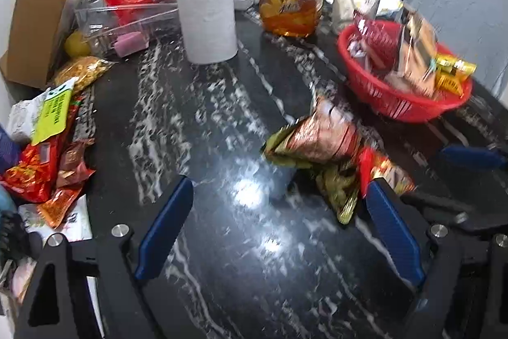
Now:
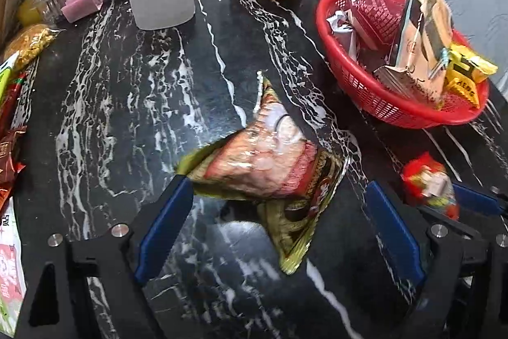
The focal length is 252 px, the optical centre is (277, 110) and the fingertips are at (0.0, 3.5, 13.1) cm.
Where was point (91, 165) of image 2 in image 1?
[170, 164]
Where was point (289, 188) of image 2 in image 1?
[342, 151]
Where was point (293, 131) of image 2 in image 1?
[339, 116]
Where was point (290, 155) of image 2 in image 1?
[341, 129]
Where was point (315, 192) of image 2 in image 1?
[357, 157]
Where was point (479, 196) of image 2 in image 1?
[480, 154]
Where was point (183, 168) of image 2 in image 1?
[270, 145]
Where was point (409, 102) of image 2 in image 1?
[410, 97]
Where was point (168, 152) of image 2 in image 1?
[239, 150]
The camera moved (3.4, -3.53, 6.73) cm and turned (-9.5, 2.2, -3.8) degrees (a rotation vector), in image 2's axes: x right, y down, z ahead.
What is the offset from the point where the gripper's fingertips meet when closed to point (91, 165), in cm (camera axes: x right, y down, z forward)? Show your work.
Same point in image 1: (170, 164)
Lens distortion: too large to triangulate
Estimated depth ~ 15.6 cm
Right of the camera ~ -14.7 cm
Down from the camera ~ 4.3 cm
From the fingertips = (right, down, depth) - fingertips = (-14.7, 4.3, 15.6) - (0.0, 3.5, 13.1) = (-14.7, 0.8, 2.5) cm
Between the fingers? no
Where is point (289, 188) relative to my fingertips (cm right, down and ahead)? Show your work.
Same point in image 1: (342, 151)
Lens distortion: small
With the camera's turn undone = (342, 151) rotated by (9.5, -2.2, 3.8) degrees = (330, 112)
Disparity in y = 112 - 188 = -76 px
Pixels from centre = 112 - 110 = 2 px
Depth = (focal length * move down - pixels from centre * move ahead) / disparity = (252 * (-3.53) - 2 * 6.73) / (-76) = (-889.56 - 13.46) / (-76) = -903.02 / (-76) = 11.9 cm
Right of the camera = (x - centre x) * depth / focal length = (289 - 277) * 11.9 / 252 = 0.6 cm
Down from the camera = (y - centre y) * depth / focal length = (188 - 110) * 11.9 / 252 = 3.7 cm
From the fingertips = (right, down, depth) - fingertips = (0.6, 3.7, 11.9) - (0.0, 3.5, 13.1) = (0.6, 0.2, -1.2) cm
Between the fingers? yes
